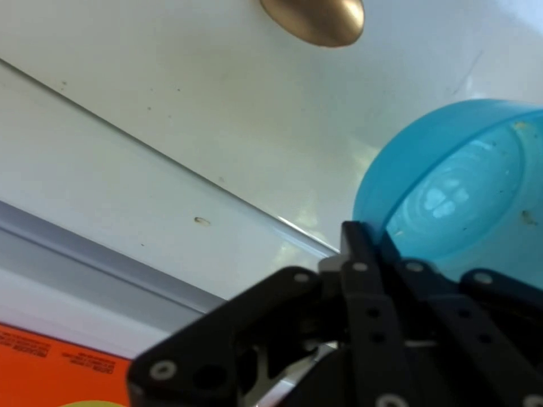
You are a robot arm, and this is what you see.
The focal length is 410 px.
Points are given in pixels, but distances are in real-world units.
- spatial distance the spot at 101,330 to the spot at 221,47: 25.8 centimeters
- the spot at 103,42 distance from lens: 20.4 centimeters
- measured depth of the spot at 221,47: 20.6 centimeters
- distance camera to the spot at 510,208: 20.0 centimeters
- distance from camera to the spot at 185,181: 25.7 centimeters
